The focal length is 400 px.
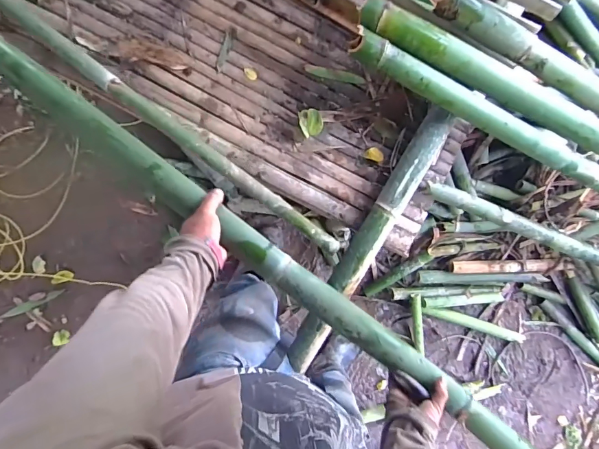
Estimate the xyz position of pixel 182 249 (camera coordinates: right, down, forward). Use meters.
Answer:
(-0.168, 0.036, 0.595)

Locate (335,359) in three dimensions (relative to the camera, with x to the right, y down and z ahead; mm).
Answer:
(126, 460, 1353)

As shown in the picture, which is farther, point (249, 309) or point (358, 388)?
point (358, 388)

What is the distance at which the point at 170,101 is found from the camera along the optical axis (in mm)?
889

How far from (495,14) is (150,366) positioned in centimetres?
83.9

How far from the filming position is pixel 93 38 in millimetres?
892

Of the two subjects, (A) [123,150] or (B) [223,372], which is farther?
(A) [123,150]

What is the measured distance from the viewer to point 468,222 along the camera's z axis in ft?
4.301

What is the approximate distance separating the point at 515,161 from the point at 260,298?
0.973m

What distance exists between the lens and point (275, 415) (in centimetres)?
38.9

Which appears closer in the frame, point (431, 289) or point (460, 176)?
point (460, 176)

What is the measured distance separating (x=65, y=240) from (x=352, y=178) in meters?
1.050

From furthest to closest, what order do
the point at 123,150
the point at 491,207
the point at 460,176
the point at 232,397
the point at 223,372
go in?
1. the point at 460,176
2. the point at 491,207
3. the point at 123,150
4. the point at 223,372
5. the point at 232,397

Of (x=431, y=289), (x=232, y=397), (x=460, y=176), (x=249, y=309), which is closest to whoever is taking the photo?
(x=232, y=397)

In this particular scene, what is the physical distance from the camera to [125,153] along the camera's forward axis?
2.305 ft

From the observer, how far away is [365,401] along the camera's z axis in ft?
4.655

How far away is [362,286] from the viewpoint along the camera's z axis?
1424 mm

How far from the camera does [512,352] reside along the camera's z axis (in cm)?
142.5

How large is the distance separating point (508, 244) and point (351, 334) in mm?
928

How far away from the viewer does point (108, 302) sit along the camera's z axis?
439mm

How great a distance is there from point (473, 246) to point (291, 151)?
811 mm

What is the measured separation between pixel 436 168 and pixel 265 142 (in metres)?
0.391

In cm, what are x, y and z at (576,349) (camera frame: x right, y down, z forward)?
(104.7, 47.4, 141.7)
